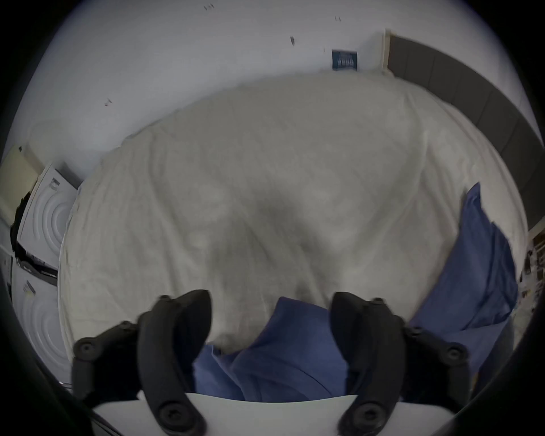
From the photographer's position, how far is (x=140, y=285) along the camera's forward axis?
168 mm

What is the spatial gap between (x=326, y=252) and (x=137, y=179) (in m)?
0.411

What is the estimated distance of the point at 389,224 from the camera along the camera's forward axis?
16.7 centimetres

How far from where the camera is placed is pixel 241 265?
0.550ft

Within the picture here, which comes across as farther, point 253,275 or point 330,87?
point 330,87

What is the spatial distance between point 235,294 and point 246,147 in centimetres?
23.0

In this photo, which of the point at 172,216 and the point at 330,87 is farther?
the point at 330,87

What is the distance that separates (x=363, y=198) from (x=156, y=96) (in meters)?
0.939

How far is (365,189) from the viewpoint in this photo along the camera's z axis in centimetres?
19.2

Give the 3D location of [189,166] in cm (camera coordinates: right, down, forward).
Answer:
(-15.2, -9.5, 26.0)

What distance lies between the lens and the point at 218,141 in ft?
0.931

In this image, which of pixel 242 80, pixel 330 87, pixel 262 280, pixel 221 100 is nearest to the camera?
pixel 262 280

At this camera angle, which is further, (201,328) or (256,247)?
(256,247)

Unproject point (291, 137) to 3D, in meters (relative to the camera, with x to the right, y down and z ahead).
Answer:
(0.033, -0.141, 0.258)

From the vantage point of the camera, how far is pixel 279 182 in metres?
0.213

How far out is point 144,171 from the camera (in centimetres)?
29.1

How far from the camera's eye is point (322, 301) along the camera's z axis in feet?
0.466

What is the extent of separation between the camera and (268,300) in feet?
0.487

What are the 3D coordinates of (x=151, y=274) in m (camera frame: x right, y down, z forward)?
(-0.168, 0.077, 0.174)

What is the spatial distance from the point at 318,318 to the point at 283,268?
0.062 metres

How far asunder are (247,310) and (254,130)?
11.84 inches

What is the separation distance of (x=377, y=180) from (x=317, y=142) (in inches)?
4.60

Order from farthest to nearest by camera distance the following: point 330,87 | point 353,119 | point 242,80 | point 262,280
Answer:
point 242,80
point 330,87
point 353,119
point 262,280
